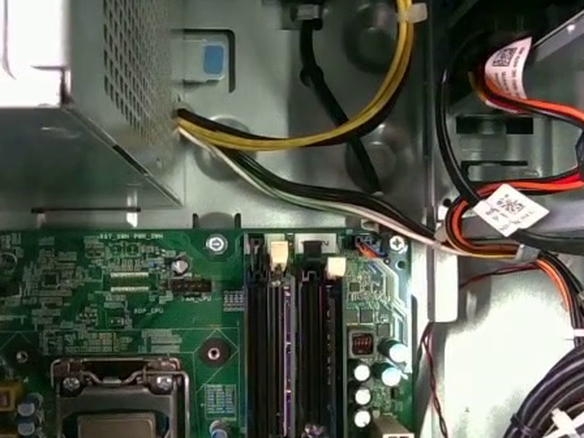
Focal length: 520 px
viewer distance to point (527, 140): 228mm
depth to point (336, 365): 194mm
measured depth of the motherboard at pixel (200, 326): 202mm
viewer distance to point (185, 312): 202mm
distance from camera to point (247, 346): 200mm
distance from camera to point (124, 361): 196mm
